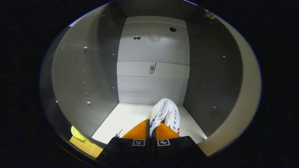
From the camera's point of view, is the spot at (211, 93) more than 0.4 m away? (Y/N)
N
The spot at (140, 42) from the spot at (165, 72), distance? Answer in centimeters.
19.9 cm
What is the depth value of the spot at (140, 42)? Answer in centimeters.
29.4 cm
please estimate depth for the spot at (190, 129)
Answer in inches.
7.6 in
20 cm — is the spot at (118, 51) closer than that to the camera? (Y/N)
N
